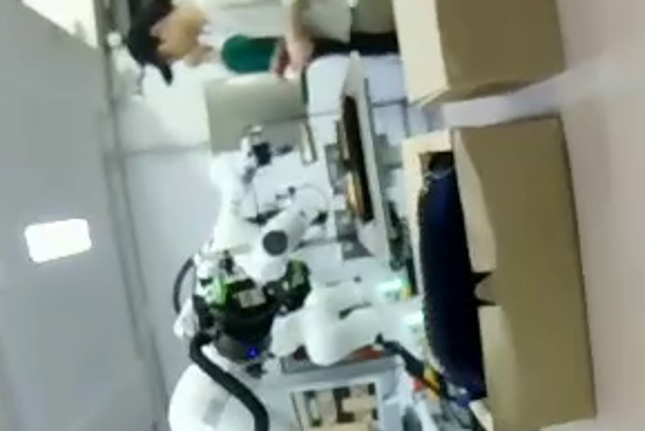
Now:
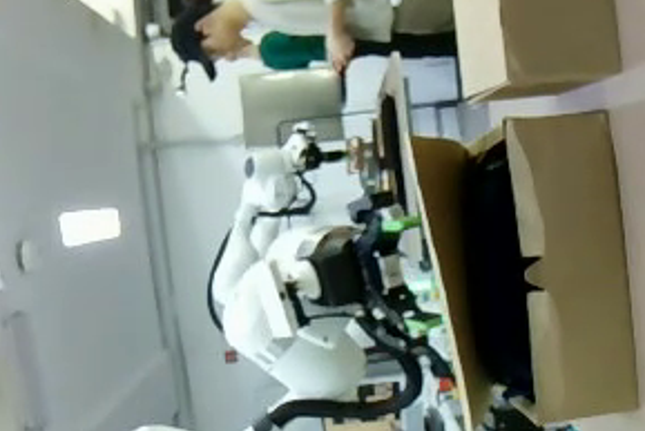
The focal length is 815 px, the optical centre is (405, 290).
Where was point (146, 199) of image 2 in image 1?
[114, 209]
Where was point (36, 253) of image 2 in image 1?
[5, 270]
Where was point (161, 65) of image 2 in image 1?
[125, 74]
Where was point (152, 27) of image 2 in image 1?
[114, 37]
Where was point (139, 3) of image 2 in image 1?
[100, 13]
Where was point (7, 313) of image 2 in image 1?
out of view
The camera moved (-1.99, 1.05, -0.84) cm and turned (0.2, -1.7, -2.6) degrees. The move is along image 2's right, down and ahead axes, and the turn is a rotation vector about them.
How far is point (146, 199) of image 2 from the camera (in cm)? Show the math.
Match in image 1: (114, 209)
Lens distortion: too large to triangulate
Depth by eye ≈ 571.4 cm
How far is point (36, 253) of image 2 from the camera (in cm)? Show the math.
Match in image 1: (5, 270)
Lens distortion: too large to triangulate
Depth by eye ≈ 361.6 cm
